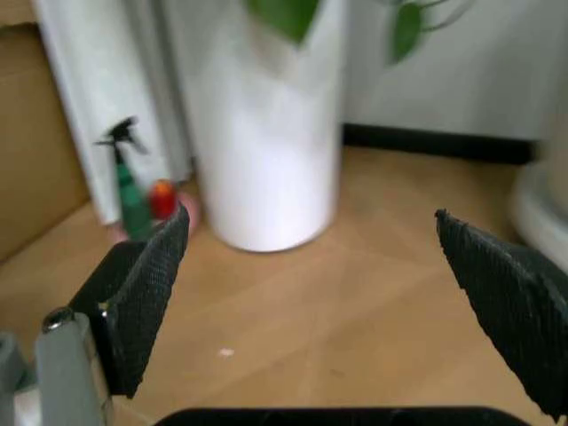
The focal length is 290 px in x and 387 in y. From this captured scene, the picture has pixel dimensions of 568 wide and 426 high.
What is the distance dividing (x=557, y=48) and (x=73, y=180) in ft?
4.463

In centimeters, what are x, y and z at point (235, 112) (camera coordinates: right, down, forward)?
(-8.6, -14.5, 54.1)

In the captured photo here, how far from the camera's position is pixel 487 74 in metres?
0.810

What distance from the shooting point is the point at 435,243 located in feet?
2.162

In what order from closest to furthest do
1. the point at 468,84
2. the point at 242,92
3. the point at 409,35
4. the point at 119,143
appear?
the point at 409,35 → the point at 242,92 → the point at 119,143 → the point at 468,84

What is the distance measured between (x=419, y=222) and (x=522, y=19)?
1.591 feet

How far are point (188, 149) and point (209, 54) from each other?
1.548 ft

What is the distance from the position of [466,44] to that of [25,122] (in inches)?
47.00

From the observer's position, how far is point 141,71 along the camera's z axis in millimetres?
705

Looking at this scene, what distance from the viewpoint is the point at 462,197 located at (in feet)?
2.533

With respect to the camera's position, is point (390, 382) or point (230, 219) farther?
point (230, 219)

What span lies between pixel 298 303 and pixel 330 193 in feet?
0.789

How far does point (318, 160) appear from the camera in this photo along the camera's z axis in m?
0.635

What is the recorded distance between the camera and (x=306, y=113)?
1.851 feet

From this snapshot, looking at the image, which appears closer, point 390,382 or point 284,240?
point 390,382

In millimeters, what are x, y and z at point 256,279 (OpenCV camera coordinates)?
(-52, 106, 626)

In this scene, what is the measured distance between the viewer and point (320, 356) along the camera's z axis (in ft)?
1.623

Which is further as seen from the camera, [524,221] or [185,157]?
[185,157]

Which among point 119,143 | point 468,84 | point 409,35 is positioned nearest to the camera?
point 409,35

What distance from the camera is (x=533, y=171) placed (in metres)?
0.563

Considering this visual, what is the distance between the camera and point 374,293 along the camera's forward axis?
1.899 ft

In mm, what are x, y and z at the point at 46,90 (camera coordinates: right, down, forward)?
(-620, -245, 748)

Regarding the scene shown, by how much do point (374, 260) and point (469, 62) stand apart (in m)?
0.557
